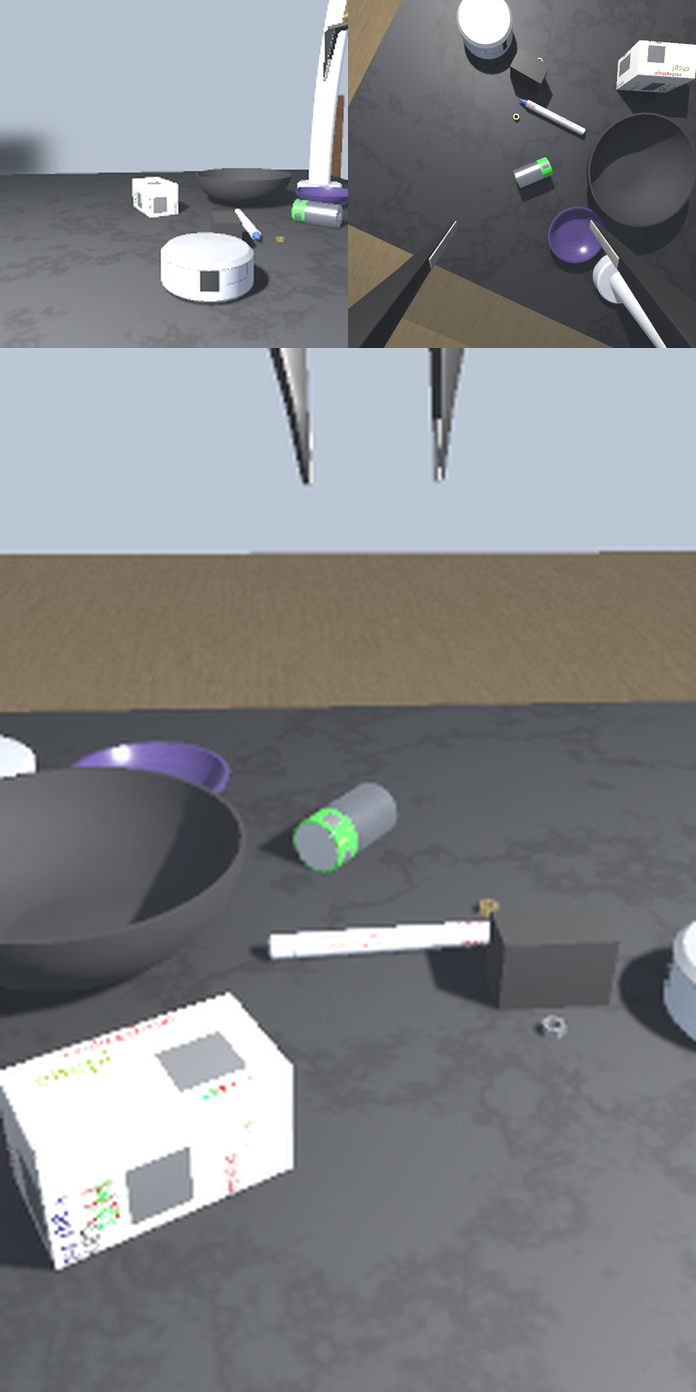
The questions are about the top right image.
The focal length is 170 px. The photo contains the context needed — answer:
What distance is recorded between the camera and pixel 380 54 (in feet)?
0.919

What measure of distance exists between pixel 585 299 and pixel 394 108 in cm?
49.9

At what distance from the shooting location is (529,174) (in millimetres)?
275

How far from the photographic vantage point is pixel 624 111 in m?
0.312

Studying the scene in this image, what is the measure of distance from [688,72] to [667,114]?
74mm

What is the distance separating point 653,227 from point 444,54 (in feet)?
1.641

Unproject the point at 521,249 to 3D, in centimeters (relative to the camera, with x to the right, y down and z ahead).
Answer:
(-0.1, 14.2, 31.7)

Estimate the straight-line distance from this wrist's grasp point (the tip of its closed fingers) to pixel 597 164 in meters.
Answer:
0.251

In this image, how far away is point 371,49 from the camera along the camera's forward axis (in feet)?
3.567

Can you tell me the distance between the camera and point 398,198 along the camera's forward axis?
29.7cm

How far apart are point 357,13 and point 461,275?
171.0 cm

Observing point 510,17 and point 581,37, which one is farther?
point 581,37

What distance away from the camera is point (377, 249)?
1.172m

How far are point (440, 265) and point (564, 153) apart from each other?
0.308 metres

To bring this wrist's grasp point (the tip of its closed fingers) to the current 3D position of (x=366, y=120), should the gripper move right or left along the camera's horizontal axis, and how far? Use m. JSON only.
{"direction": "left", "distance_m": 0.266}

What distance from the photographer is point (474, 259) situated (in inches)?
12.30

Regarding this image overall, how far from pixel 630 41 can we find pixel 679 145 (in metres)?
0.205

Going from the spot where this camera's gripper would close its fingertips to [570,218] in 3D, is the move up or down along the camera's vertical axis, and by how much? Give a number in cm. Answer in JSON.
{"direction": "down", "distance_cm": 5.3}

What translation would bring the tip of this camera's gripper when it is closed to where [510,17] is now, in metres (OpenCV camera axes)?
(-0.018, -0.270, 0.153)

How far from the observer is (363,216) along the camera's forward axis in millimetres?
295

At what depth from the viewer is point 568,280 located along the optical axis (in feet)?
1.071

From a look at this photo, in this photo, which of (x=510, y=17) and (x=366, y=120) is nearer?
(x=510, y=17)

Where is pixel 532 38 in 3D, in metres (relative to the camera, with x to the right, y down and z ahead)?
(0.018, -0.237, 0.293)

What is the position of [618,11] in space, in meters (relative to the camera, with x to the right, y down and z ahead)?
(0.172, -0.291, 0.299)
